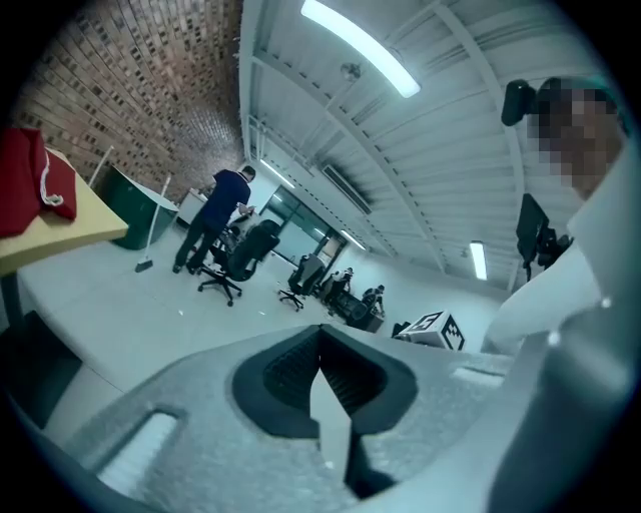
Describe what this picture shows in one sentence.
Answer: A fisheye view from a gripper shows a bright workspace with a brick wall, a ribbed white ceiling with strip lights, office chairs, and several people, one of them close by on the right with a blurred face.
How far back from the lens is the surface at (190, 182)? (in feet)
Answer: 7 ft
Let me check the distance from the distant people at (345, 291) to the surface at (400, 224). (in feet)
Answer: 9 ft
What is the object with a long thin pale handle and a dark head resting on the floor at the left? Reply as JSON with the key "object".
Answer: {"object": "broom"}
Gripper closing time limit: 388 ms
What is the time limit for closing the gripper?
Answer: 388 ms
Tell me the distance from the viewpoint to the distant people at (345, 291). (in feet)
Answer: 16 ft
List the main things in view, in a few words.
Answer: People, office chairs, broom, green bin, table, red cloth, patterned cube, ceiling lights
